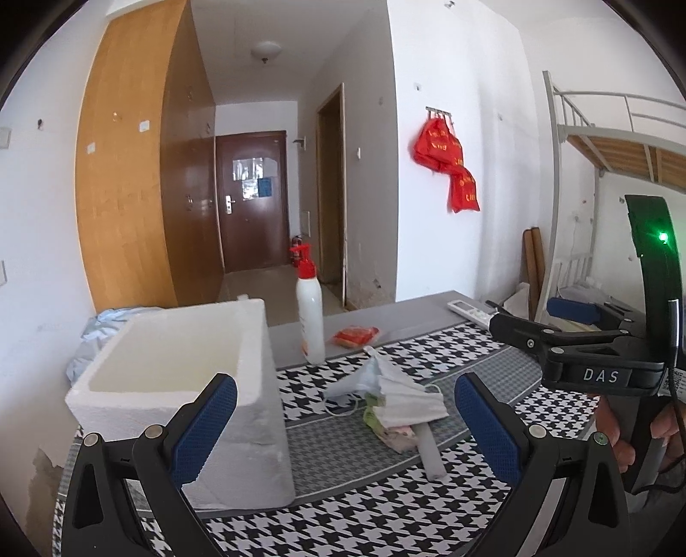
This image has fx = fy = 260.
Is the camera closer to the masks seen at (405, 396) than to point (228, 254)? yes
camera distance: point (447, 226) less than point (136, 240)? no
If you measured straight from the masks seen at (405, 396) to point (136, 240) with a ruler, what would you get? Roughly is fine. Around 144 cm.
